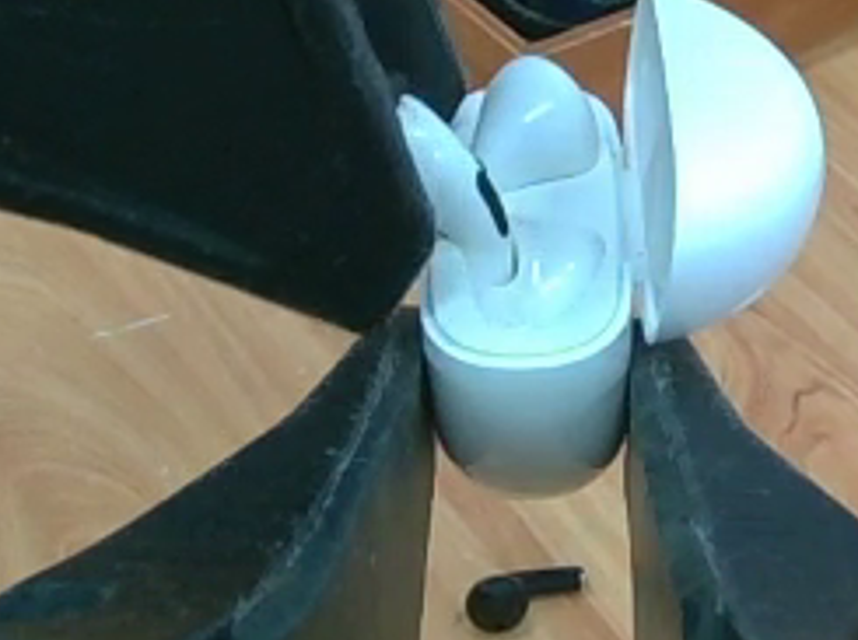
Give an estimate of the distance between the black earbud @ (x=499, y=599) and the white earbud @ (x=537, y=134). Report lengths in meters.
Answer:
0.221 m.
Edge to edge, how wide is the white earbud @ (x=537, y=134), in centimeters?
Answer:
1.3 cm.
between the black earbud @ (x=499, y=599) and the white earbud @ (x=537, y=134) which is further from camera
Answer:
The black earbud.
